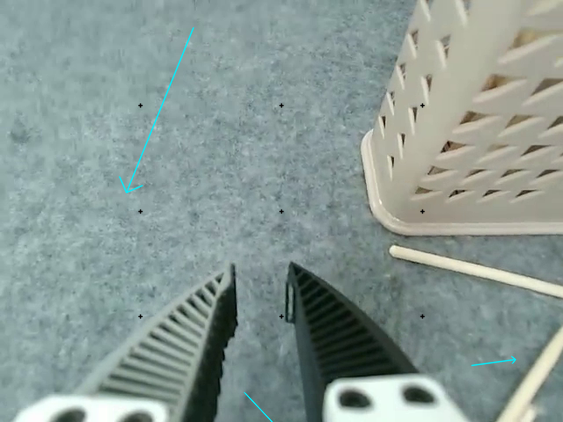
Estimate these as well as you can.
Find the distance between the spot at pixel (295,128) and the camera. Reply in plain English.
Approximately 24.5 centimetres.

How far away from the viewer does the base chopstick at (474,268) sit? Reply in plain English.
Somewhere near 18.9 centimetres.

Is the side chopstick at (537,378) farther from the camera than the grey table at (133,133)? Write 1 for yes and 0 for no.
0

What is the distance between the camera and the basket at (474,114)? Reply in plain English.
I'd say 15.1 centimetres.

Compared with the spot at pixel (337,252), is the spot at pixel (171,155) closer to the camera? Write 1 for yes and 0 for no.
0

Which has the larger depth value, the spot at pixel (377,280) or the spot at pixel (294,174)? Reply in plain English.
the spot at pixel (294,174)

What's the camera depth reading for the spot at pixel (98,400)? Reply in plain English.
Somewhere near 7.3 centimetres.

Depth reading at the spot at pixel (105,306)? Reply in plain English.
Depth: 18.7 centimetres.

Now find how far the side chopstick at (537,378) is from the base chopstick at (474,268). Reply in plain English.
~5.1 centimetres

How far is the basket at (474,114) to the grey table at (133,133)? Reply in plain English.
Approximately 18.6 centimetres.

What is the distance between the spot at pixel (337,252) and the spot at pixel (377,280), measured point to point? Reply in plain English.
roughly 2.4 centimetres

